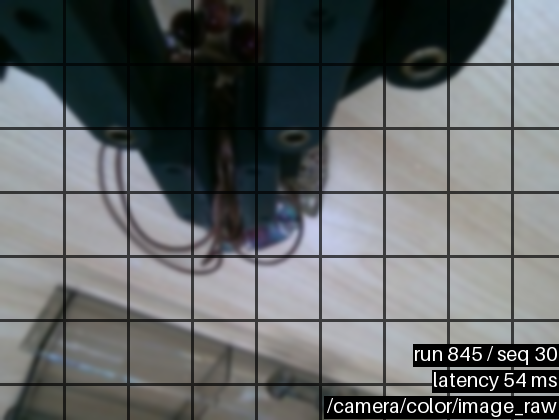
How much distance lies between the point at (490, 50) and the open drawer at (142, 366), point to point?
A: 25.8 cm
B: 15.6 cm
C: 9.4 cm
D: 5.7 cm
B
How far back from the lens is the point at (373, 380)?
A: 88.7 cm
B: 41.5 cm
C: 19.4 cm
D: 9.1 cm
C
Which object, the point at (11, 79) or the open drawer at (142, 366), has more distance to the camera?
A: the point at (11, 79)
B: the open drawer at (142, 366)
B
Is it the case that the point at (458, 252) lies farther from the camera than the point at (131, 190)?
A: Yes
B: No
A
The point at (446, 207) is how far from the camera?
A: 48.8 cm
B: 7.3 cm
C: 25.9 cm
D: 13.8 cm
D
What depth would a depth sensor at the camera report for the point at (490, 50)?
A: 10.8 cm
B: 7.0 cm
A
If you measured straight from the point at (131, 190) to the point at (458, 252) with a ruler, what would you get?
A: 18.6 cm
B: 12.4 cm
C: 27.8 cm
B
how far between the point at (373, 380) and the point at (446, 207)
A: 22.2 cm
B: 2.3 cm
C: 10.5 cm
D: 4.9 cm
C
